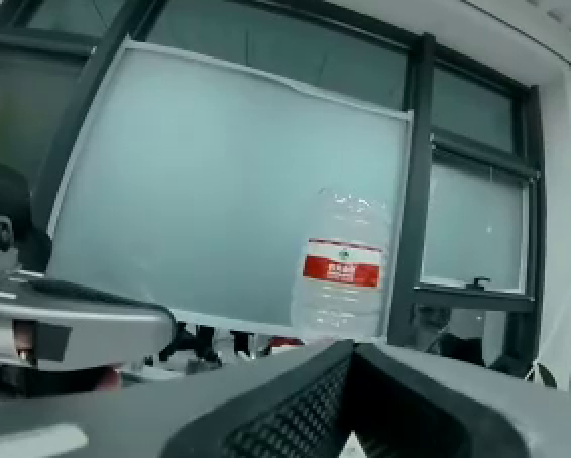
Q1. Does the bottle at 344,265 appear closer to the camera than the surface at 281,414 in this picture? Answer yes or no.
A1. No.

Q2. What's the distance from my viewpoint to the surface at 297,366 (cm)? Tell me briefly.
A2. The depth of the surface at 297,366 is 8.9 centimeters.

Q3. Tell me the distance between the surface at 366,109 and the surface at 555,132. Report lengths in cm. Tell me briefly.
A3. The Euclidean distance from the surface at 366,109 to the surface at 555,132 measures 123.1 centimeters.

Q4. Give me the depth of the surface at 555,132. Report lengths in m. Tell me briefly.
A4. The surface at 555,132 appears at a camera distance of 1.343 meters.

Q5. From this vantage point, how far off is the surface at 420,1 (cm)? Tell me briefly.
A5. The camera is separated from the surface at 420,1 by 126.4 centimeters.

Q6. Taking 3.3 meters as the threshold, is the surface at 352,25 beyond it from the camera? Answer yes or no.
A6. No.

